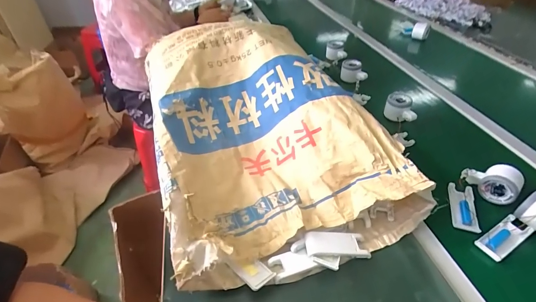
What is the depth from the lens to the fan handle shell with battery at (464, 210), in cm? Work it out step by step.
Edges: (454, 183), (464, 230)
Physical span across the line of sight ≈ 8.7 cm
Apparent span = √((464 − 454)² + (230 − 183)²) = 48 px
Focal length ≈ 290 px
Depth = focal length × physical span / apparent span = 290 × 8.7 / 48 = 52.6 cm
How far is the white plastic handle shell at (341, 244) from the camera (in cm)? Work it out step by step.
Edges: (306, 249), (369, 252)
Physical span across the line of sight ≈ 9.8 cm
Apparent span = √((369 − 306)² + (252 − 249)²) = 63 px
Depth = focal length × physical span / apparent span = 290 × 9.8 / 63 = 45.1 cm
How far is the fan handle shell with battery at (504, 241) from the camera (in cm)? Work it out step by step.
Edges: (484, 253), (521, 221)
Physical span across the line of sight ≈ 7.9 cm
Apparent span = √((521 − 484)² + (253 − 221)²) = 49 px
Depth = focal length × physical span / apparent span = 290 × 7.9 / 49 = 46.8 cm
